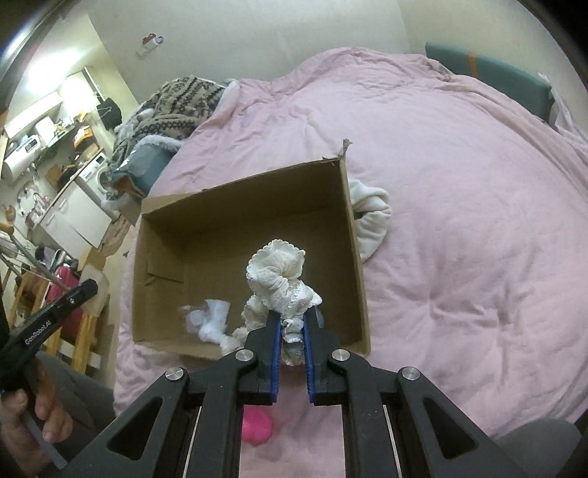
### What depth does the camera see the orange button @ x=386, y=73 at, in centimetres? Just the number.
Not in frame

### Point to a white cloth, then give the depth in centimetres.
x=371, y=213, 29.7 centimeters

